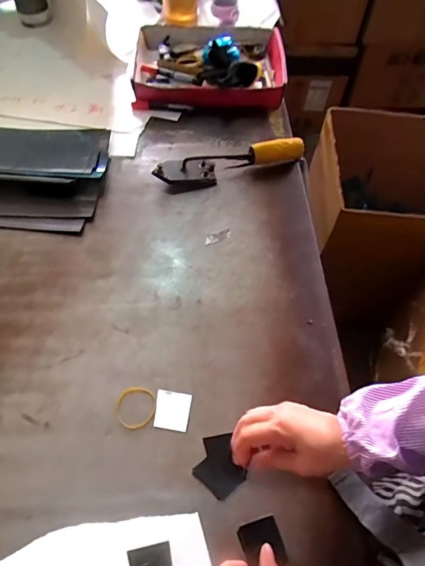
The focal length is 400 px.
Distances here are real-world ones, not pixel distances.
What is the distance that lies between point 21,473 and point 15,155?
0.516m

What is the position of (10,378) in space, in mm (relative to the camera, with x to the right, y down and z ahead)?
(-258, 122, 510)

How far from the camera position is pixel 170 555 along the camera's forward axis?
415 mm

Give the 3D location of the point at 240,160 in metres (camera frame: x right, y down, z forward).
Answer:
(0.050, -0.218, 0.711)

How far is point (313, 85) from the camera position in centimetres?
179.9

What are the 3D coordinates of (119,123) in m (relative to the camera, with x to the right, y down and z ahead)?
(-0.182, -0.314, 0.784)

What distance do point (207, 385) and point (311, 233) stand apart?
12.34 inches

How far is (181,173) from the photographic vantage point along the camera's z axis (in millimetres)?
689

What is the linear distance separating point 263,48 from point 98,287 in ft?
2.161

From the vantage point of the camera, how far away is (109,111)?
802 millimetres

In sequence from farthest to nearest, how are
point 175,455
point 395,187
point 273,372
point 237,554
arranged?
point 395,187 > point 273,372 > point 175,455 > point 237,554

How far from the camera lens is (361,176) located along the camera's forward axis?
1.409m

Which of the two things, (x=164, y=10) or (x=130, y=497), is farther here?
(x=164, y=10)

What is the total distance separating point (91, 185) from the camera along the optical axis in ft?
2.200

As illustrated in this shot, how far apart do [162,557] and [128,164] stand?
23.45 inches

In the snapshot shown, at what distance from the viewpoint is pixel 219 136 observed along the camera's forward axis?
2.505 ft

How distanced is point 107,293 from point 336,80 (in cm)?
173.8

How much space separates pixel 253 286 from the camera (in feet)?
1.956

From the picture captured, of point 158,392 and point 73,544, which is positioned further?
point 158,392

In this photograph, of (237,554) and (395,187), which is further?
(395,187)

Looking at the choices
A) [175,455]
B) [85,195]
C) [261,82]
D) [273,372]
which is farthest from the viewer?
[261,82]

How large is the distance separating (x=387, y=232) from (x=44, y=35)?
95.0 centimetres

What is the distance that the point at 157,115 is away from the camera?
79.4cm
